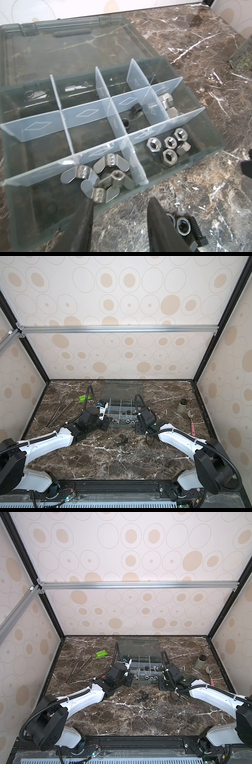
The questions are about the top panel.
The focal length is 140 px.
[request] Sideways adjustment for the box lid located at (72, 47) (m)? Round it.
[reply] left by 0.11
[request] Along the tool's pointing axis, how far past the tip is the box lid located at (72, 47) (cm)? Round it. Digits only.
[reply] 31
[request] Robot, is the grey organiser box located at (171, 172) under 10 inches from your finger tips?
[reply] Yep.
